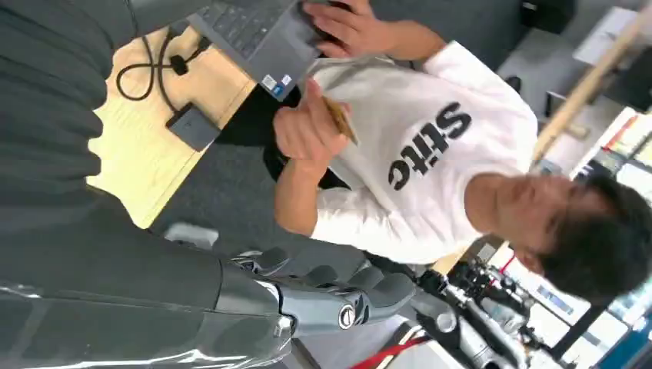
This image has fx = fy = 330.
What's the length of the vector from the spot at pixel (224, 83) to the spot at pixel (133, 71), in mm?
Estimated: 128mm.
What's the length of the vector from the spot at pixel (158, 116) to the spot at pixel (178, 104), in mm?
Estimated: 34mm.
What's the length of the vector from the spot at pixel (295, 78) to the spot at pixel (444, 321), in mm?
Estimated: 1414mm.
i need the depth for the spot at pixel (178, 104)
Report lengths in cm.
Somewhere near 48.1cm.
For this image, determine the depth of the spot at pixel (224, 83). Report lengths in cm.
Close to 51.0cm.
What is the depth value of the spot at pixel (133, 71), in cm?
It's about 41.9cm away.
